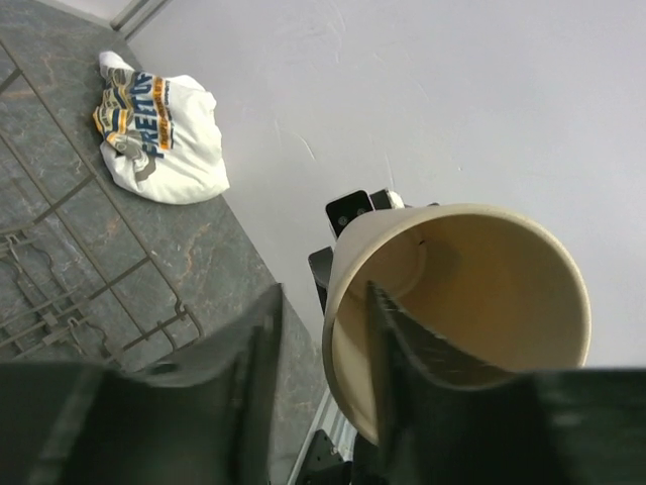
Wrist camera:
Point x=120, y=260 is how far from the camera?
Approx. 432 millimetres

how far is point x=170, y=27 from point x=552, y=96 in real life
Approx. 652 millimetres

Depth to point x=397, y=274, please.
Approx. 221 millimetres

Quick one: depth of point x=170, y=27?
Approx. 698 millimetres

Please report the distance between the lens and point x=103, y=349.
Approx. 362 millimetres

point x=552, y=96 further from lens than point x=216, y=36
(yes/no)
No

